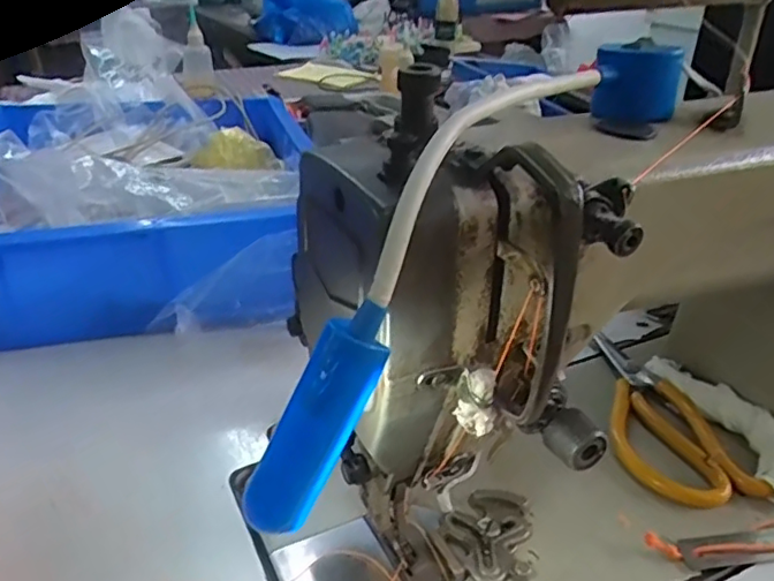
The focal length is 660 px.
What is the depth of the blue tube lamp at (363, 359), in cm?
23.2
